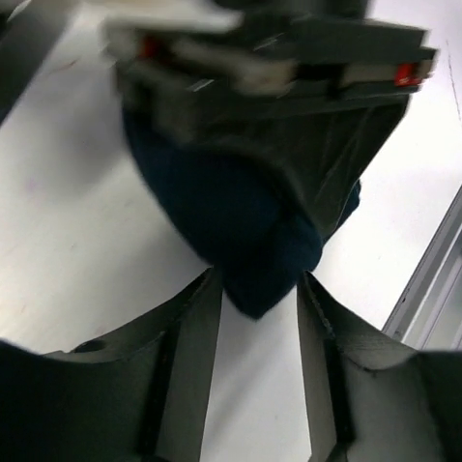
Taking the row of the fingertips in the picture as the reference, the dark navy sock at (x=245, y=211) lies above it.
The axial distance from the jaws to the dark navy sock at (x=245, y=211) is 4 centimeters.
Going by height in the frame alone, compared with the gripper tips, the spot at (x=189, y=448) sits lower.
